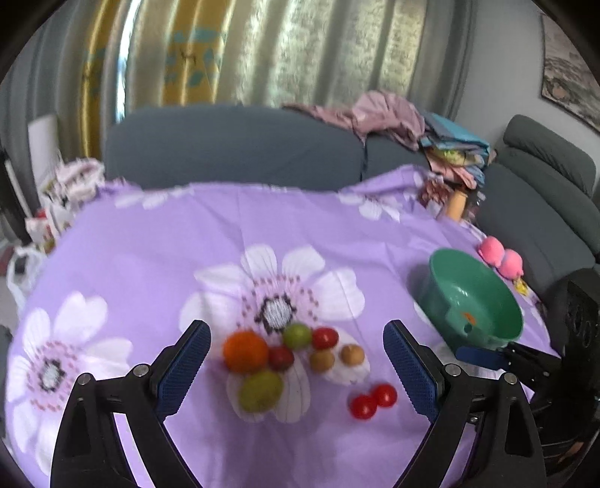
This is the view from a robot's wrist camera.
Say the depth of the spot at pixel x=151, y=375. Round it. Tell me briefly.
The spot at pixel x=151, y=375 is at a depth of 6 cm.

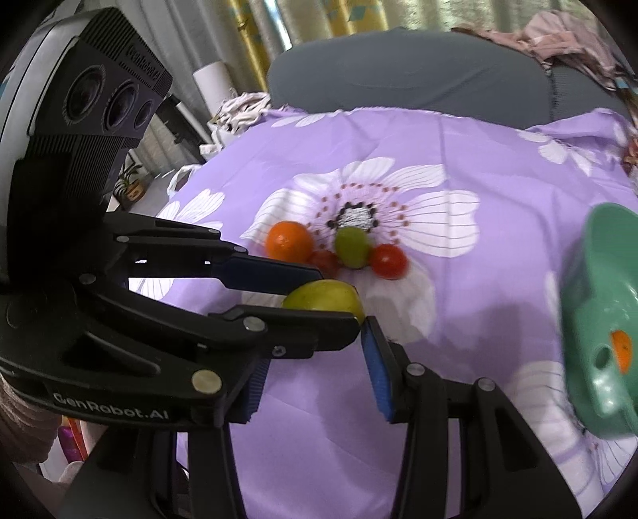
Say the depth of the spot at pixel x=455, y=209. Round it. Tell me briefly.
The spot at pixel x=455, y=209 is at a depth of 20 cm.

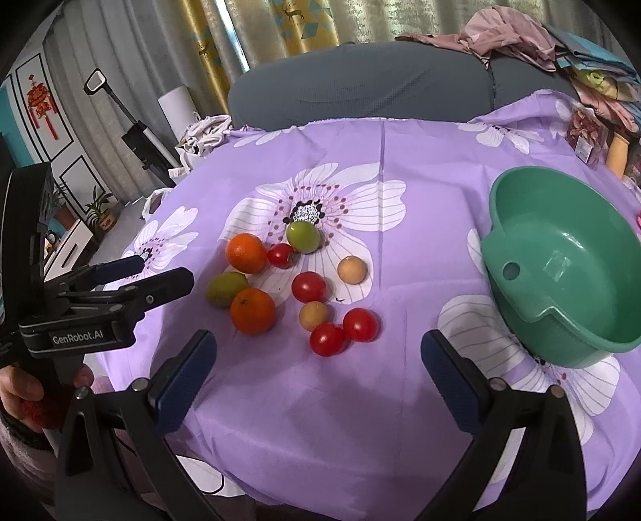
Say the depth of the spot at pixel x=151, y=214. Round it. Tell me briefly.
The spot at pixel x=151, y=214 is at a depth of 61 cm.

